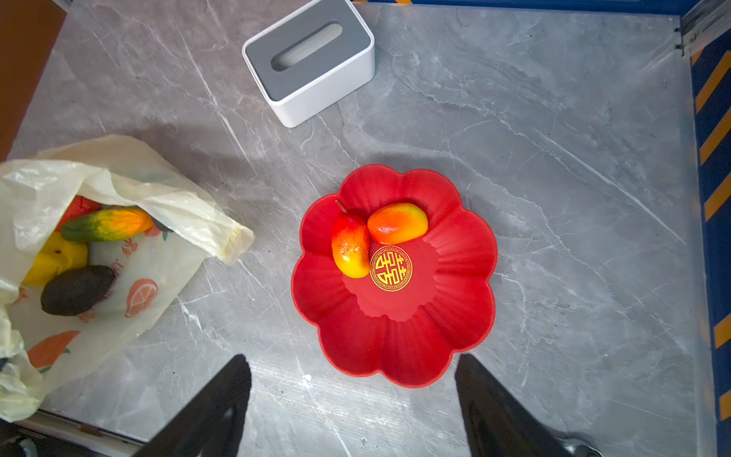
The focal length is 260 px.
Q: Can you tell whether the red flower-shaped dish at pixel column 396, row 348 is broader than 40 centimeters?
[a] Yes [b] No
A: [b] No
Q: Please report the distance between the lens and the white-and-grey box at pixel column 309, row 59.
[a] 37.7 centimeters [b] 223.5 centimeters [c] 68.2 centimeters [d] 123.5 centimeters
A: [a] 37.7 centimeters
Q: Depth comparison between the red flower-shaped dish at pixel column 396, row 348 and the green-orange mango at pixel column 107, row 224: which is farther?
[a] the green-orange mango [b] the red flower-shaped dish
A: [a] the green-orange mango
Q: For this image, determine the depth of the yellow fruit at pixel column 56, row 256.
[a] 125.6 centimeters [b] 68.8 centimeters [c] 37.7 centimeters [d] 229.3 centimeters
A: [c] 37.7 centimeters
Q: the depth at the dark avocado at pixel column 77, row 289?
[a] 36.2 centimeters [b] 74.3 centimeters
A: [a] 36.2 centimeters
